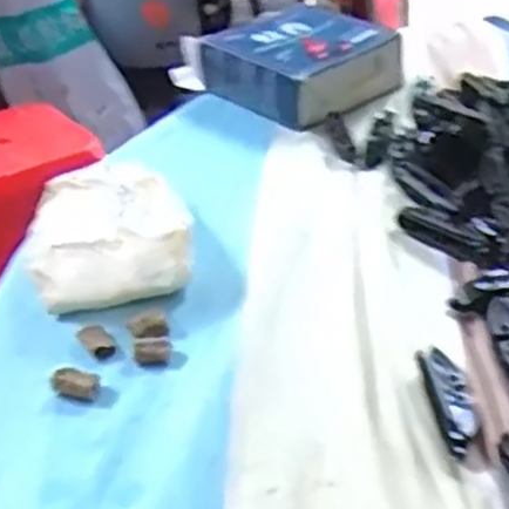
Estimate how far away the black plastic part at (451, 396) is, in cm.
46.7
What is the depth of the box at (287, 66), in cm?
81.0
